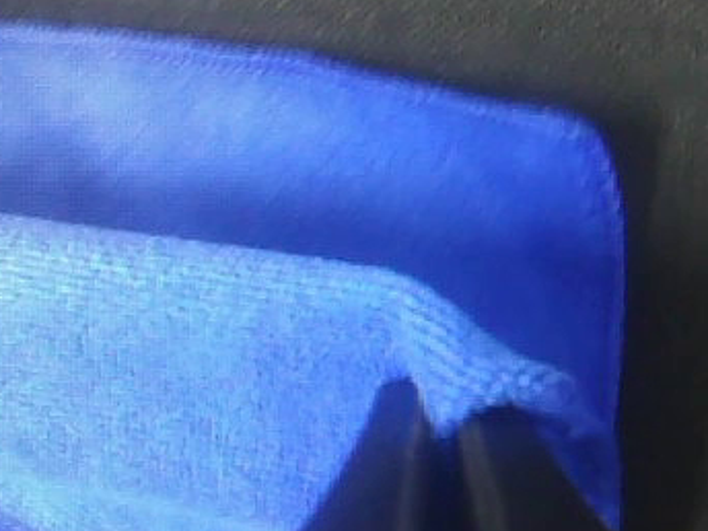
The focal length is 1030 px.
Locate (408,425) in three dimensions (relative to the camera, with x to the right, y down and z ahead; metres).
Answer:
(0.006, 0.016, 0.104)

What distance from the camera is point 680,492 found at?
164 mm

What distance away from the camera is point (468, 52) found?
18.4cm

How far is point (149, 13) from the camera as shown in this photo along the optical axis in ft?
0.70

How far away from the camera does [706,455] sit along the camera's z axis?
6.39 inches

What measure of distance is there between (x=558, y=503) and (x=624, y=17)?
0.357 ft

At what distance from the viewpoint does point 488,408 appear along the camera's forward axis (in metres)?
0.11

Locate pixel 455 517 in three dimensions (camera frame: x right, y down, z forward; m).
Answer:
(0.010, 0.025, 0.103)

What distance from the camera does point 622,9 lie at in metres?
0.17

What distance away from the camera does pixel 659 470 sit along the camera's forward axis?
16.5cm

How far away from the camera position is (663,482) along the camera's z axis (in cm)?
16.5

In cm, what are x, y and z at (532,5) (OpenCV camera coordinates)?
(3.2, -4.6, 17.9)

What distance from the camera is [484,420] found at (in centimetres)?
10.4
